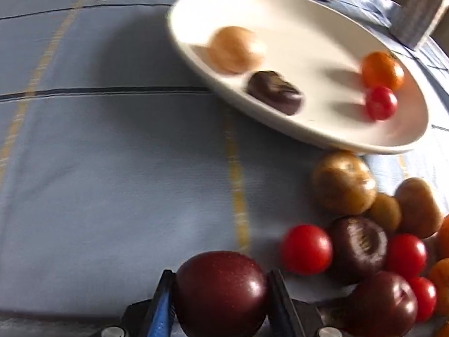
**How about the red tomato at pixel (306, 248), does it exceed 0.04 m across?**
No

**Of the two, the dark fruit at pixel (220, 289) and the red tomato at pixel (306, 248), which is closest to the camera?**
The dark fruit

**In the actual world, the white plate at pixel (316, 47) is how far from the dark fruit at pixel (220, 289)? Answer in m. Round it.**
0.29 m

